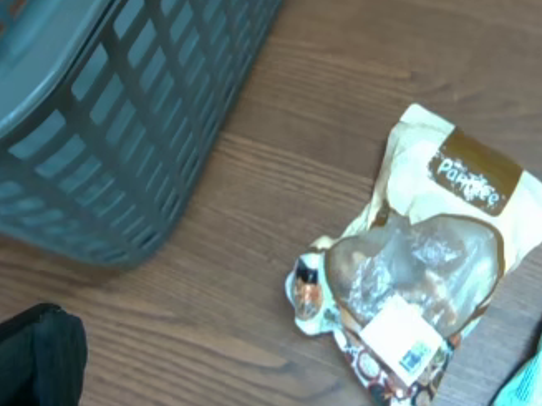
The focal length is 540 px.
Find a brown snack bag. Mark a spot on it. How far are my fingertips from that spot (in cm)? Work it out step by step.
Where the fingertips would meet: pixel (328, 336), depth ~ 9.5 cm
Brown snack bag: pixel (391, 285), depth ~ 38.8 cm
Ahead = object depth - fingertip depth = 38.8 - 9.5 = 29.3 cm
Right of the fingertips ~ 4.3 cm
Down from the fingertips ~ 6.7 cm
Total distance = sqrt(ahead**2 + right**2 + down**2) = sqrt(29.3**2 + 4.3**2 + 6.7**2) = 30.4 cm
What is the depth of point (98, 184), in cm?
28.8
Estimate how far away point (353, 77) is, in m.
0.520
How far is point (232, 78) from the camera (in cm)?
44.0
